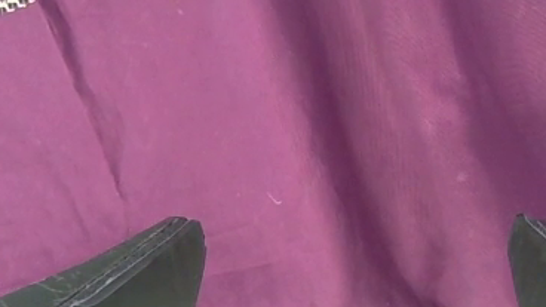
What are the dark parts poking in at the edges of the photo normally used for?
They look like gripper fingers, which are used for grasping and holding things.
Does the cloth near (404, 18) sit on the left-hand side of the gripper in this picture?
No
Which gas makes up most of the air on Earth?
Nitrogen
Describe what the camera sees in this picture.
A purplish-pink fabric with soft folds and creases fills almost the whole view. Dark gripper fingers reach in from the lower left and the right edge. A bit of something patterned in light and dark shows at the top left corner.
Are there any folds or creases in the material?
Yes, it has several folds and creases.
